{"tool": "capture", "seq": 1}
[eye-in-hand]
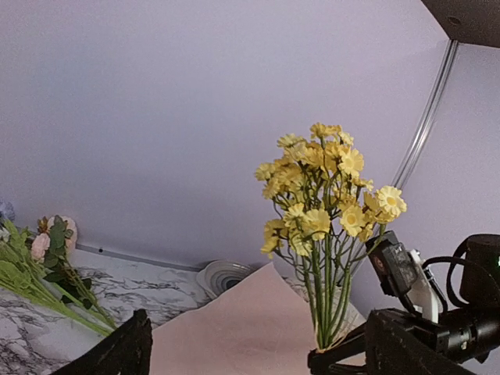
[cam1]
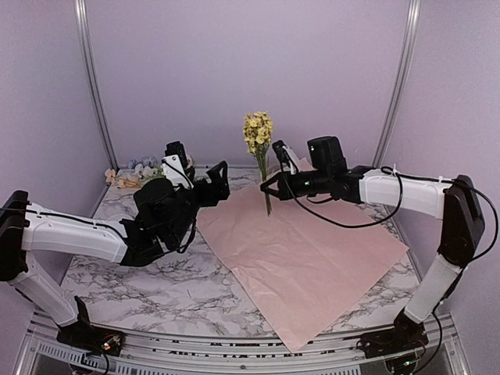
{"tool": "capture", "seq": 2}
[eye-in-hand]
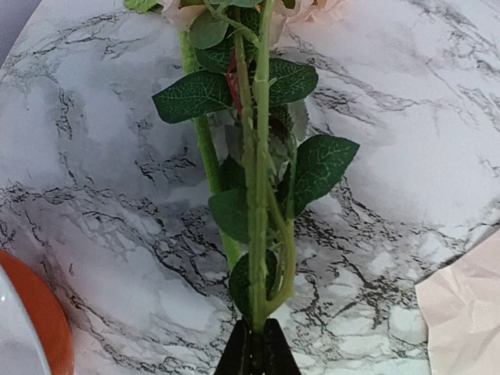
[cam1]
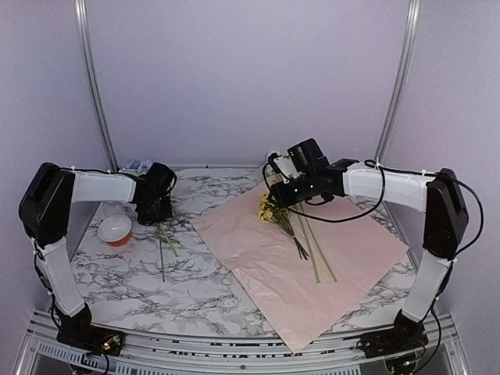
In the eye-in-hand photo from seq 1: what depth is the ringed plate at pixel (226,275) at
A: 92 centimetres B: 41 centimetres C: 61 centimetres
C: 61 centimetres
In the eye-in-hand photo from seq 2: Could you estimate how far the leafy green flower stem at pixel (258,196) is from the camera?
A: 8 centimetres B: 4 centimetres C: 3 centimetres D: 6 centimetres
A: 8 centimetres
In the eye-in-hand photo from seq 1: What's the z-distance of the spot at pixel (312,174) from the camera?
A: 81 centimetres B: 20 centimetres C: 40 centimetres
B: 20 centimetres
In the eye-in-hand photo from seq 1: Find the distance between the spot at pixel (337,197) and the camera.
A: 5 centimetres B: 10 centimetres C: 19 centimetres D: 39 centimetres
C: 19 centimetres
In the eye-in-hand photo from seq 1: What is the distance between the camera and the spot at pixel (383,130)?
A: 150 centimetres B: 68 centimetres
B: 68 centimetres
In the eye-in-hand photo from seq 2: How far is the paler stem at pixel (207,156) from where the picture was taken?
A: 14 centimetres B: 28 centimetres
A: 14 centimetres
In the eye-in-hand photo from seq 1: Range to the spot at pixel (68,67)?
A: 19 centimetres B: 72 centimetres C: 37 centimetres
C: 37 centimetres
